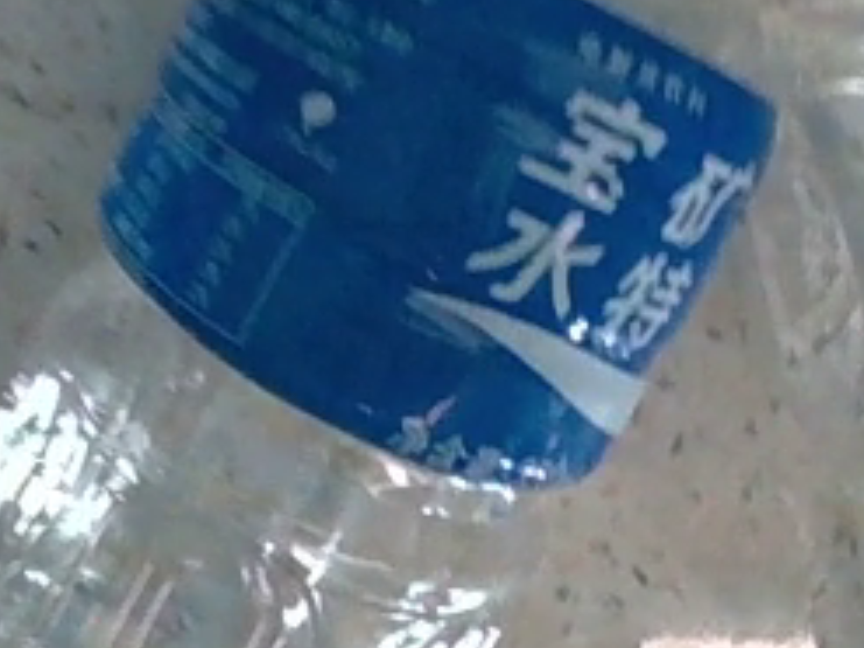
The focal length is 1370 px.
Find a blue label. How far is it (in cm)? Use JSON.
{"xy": [421, 187], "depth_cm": 12.4}
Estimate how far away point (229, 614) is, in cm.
19.9
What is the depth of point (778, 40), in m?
0.183
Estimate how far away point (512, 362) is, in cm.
12.8
